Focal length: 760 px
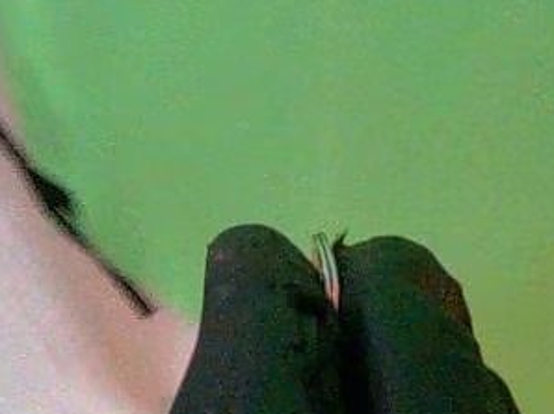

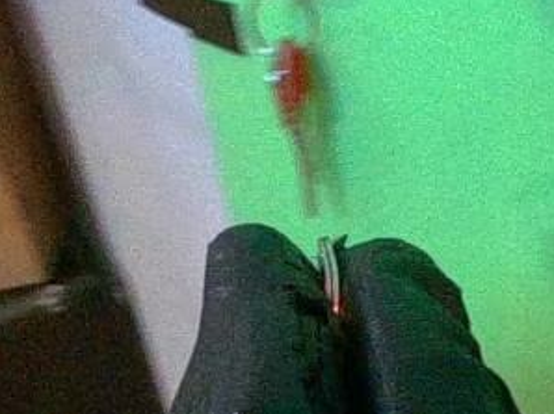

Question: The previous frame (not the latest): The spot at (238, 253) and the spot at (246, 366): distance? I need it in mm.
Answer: approx 22 mm

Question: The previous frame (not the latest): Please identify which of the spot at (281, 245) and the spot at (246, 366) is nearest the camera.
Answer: The spot at (246, 366) is closer.

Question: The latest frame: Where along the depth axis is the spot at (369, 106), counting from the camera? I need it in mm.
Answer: Approximately 188 mm.

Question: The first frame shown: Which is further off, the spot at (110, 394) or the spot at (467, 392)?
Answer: the spot at (110, 394)

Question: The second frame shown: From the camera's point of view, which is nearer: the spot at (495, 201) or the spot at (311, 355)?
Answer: That's the spot at (311, 355).

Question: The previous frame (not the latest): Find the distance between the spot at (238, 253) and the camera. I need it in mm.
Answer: Somewhere near 87 mm.

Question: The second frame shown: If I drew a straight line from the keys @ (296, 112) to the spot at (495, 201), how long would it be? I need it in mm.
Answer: Roughly 66 mm in a straight line.

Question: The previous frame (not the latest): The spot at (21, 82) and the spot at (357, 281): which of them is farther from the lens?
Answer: The spot at (21, 82).

